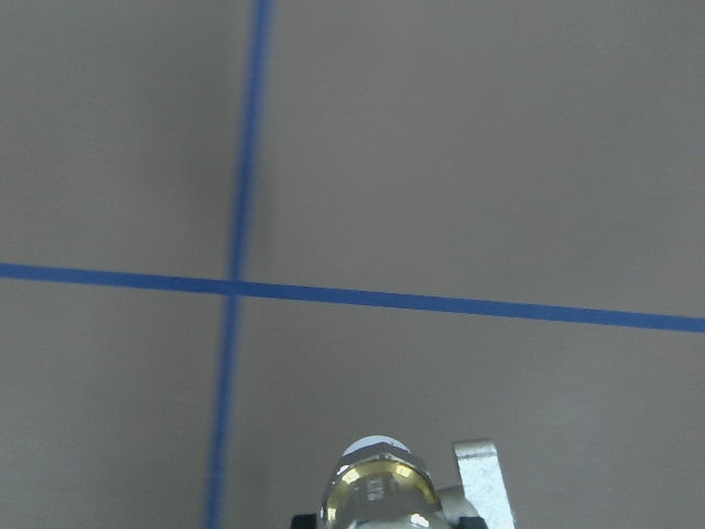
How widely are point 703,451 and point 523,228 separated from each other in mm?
208

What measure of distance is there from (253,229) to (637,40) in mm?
272

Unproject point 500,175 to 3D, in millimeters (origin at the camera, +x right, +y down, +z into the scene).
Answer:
(97, -59, 333)

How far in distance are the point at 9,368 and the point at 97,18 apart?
24.5cm

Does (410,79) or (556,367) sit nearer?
(410,79)

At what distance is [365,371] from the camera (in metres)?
0.35

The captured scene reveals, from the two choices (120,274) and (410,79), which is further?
(120,274)

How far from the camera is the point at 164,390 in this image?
35.9 cm

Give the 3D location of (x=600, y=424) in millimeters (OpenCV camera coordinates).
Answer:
(174, 111, 358)

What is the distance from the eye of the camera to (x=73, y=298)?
1.148 feet

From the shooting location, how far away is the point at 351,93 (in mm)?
327

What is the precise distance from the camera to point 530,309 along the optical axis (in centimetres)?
34.7

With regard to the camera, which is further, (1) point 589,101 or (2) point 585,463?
(2) point 585,463

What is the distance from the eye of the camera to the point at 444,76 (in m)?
0.33

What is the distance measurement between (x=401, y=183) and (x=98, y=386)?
253 mm

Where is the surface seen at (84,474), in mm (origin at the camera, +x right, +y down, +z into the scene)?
(-195, 151, 370)

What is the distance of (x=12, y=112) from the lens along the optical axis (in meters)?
0.33

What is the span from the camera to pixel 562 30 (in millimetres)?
319

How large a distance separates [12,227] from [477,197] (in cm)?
31.2

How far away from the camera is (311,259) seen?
34.4 centimetres

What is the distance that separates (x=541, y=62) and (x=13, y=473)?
1.521 feet
